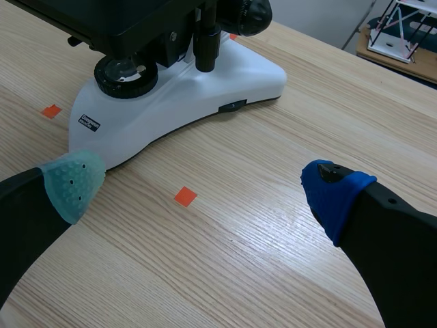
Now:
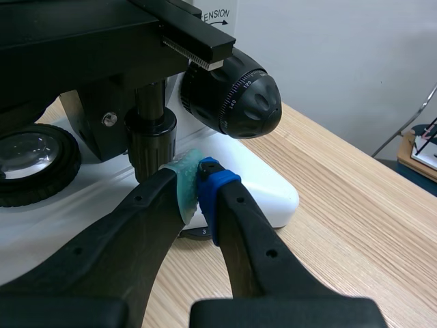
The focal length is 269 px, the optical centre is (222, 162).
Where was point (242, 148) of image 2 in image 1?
[245, 48]
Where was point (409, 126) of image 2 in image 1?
[365, 22]
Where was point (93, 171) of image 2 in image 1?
[165, 73]
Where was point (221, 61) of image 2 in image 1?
out of view
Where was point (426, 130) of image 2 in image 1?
[379, 22]
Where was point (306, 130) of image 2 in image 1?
[280, 33]
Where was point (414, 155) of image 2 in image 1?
[370, 46]
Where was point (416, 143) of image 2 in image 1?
[371, 36]
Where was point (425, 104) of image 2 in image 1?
out of view
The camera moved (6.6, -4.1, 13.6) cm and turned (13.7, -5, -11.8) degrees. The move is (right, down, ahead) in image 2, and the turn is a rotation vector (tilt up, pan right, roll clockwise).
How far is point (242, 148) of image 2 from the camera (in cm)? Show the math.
Match in image 1: (245, 48)
Lens distortion: small
Without the rotation = (245, 48) rotated by (-13.7, 5, 11.8) degrees = (282, 126)
Parallax in x = 282 − 242 = 40 px
Pixels from centre = 282 − 222 = 60 px
Depth = (focal length × move right − pixels from centre × move ahead) / parallax = (269 × 6.6 − 60 × 13.6) / 40 = (1775.4 − 816) / 40 = 959.4 / 40 = 24.0 cm
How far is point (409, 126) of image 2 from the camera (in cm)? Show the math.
Match in image 1: (365, 22)
Lens distortion: small
Without the rotation = (365, 22) rotated by (-13.7, 5, 11.8) degrees = (403, 123)
Parallax in x = 403 − 409 = -6 px, too small to triangulate
Depth ≈ 102.6 cm
